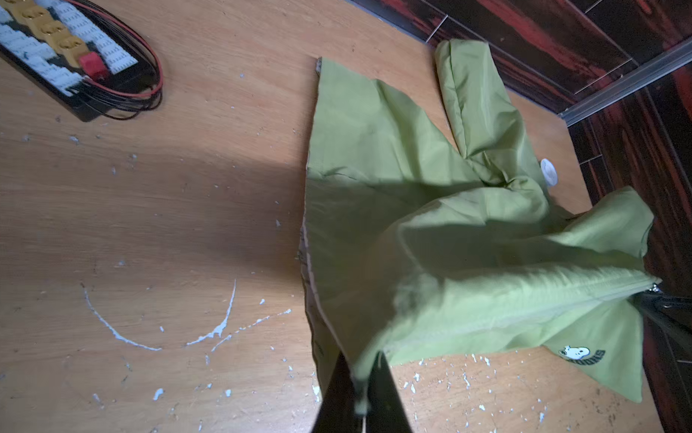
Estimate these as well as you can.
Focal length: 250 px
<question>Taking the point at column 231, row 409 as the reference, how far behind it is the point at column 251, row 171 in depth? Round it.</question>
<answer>6 cm</answer>
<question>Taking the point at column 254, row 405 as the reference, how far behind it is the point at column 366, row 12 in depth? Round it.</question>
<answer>21 cm</answer>
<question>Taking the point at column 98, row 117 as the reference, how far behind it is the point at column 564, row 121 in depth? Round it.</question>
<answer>43 cm</answer>
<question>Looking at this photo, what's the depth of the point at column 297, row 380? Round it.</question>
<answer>22 cm</answer>
